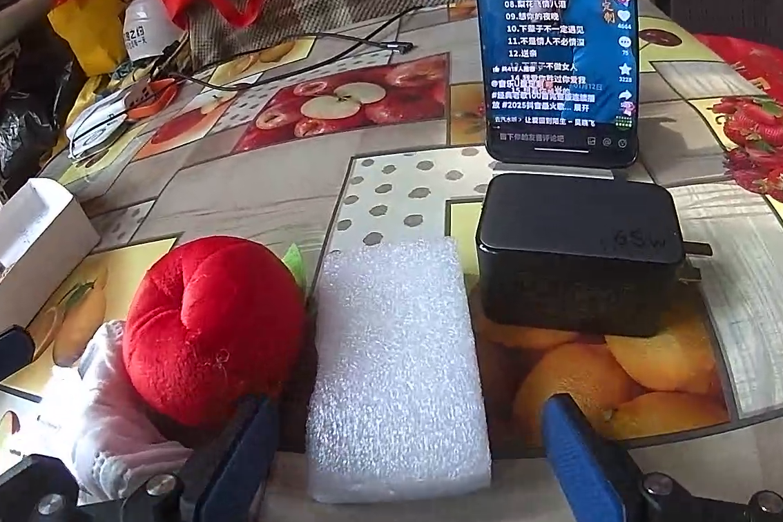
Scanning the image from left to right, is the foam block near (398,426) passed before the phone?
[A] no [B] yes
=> B
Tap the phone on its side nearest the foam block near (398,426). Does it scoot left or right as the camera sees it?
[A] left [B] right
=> B
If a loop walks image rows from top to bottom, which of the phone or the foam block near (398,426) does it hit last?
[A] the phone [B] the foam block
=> B
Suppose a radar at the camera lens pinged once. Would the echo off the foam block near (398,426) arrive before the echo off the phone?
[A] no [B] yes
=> B
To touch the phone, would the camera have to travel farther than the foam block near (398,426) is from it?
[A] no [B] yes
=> B
